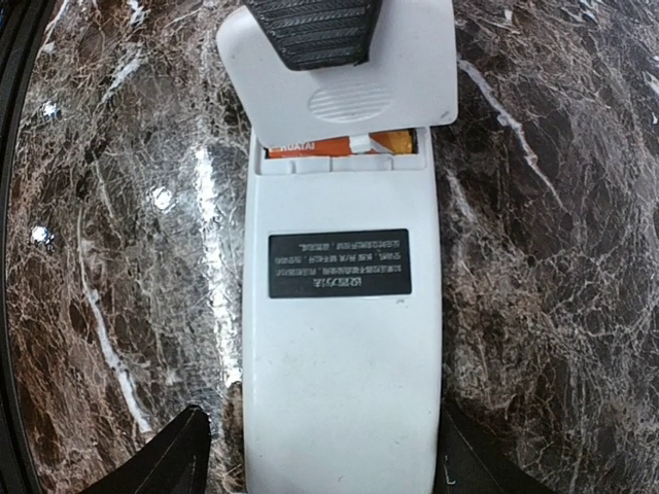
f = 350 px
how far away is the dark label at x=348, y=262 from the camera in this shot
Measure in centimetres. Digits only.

9.0

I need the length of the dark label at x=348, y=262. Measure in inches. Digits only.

1.4

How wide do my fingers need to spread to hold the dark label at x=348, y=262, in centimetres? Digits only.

1.6

